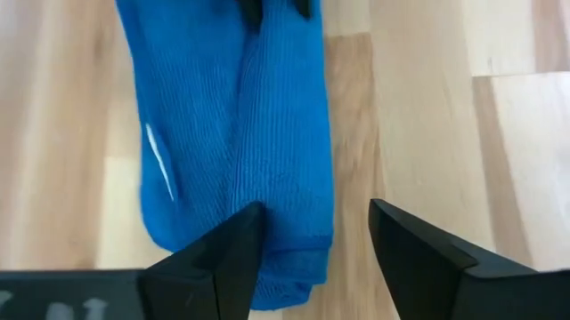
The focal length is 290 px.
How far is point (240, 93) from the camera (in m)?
0.127
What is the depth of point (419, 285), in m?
0.072
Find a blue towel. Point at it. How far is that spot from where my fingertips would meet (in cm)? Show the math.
Where the fingertips would meet: pixel (314, 213), depth ~ 11.0 cm
Blue towel: pixel (230, 80), depth ~ 13.0 cm
Forward = object depth - fingertip depth = 13.0 - 11.0 = 2.0 cm
Right of the fingertips ~ -3.6 cm
Down from the fingertips ~ -5.7 cm
Straight-line distance = sqrt(forward**2 + right**2 + down**2) = sqrt(2.0**2 + (-3.6)**2 + (-5.7)**2) = 7.0 cm
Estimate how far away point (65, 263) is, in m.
0.135
